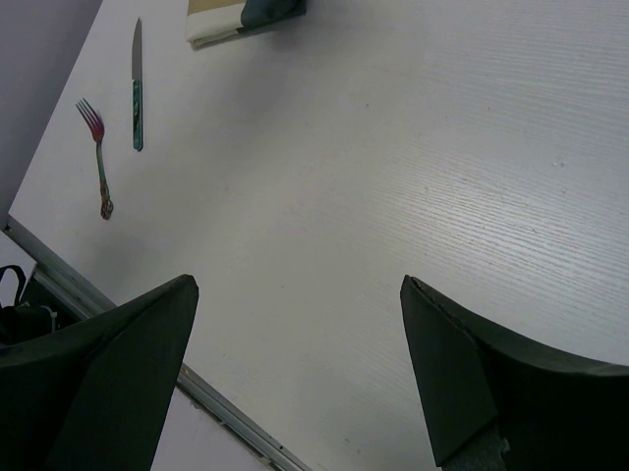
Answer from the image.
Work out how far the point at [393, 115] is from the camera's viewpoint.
38.0 centimetres
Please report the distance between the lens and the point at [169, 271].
48.0 centimetres
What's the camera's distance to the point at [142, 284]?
49.7 centimetres
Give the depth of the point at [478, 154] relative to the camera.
33.7 centimetres
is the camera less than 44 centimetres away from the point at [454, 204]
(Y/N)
Y
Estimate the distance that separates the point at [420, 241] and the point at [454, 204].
4.4 centimetres
